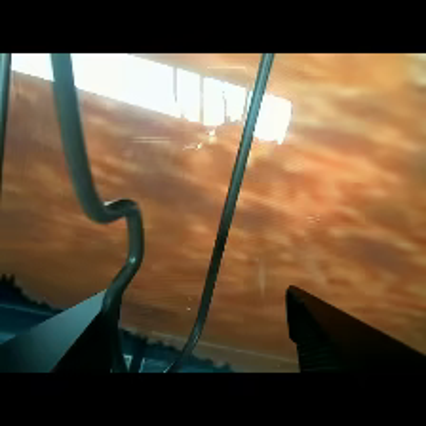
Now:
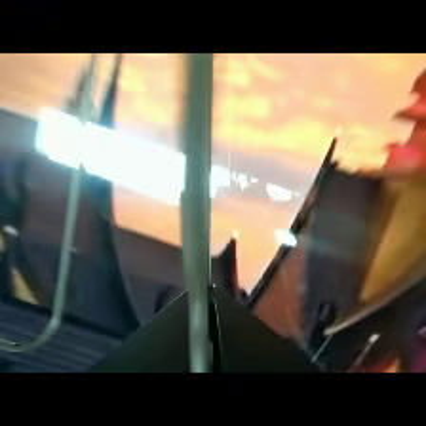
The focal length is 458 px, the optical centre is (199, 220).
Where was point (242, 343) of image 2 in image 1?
on the gripper
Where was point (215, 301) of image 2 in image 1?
on the gripper
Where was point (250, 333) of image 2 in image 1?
on the gripper
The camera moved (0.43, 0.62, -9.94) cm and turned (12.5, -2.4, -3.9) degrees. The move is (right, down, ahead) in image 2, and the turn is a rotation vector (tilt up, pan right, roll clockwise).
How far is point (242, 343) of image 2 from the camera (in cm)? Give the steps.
In image 1: it moves with the camera, so can't triangulate
Depth ≈ 11.9 cm
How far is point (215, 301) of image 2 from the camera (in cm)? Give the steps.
In image 1: it moves with the camera, so can't triangulate
Depth ≈ 14.7 cm
